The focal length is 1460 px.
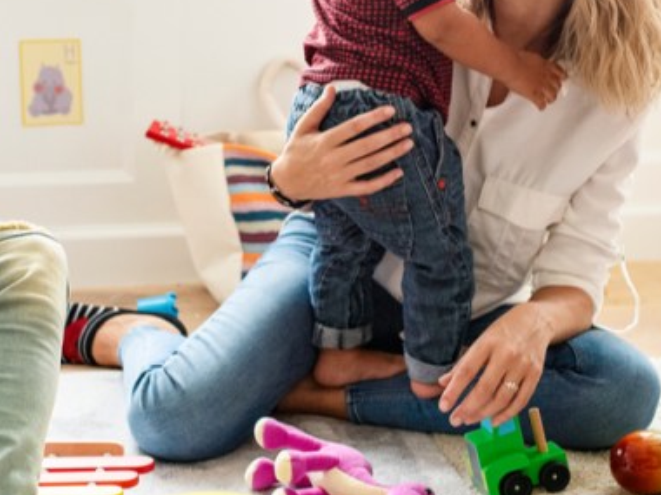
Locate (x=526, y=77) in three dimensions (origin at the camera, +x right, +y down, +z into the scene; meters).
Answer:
(0.26, -0.22, 1.90)

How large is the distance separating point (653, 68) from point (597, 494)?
1.83ft

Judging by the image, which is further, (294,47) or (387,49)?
(294,47)

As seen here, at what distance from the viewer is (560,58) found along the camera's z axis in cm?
196

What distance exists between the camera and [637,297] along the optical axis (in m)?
2.81

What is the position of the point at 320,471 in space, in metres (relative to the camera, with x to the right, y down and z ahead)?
(-0.01, 0.28, 1.85)

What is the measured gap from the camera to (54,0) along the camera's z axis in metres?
3.02

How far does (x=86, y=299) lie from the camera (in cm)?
300

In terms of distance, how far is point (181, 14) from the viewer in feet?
10.0

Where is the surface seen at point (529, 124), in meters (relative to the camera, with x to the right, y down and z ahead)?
(0.28, -0.17, 2.03)

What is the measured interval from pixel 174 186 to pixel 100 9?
1.37 ft

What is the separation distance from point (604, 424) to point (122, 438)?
0.70m

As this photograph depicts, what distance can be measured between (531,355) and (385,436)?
336 millimetres

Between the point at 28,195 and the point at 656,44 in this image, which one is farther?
the point at 28,195

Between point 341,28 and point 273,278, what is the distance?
1.35ft

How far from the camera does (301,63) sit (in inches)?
121

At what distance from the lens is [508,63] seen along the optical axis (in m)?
1.89

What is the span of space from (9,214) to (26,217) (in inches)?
1.6

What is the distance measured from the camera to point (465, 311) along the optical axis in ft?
6.51

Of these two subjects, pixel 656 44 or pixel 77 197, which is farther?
pixel 77 197

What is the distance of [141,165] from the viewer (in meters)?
3.11
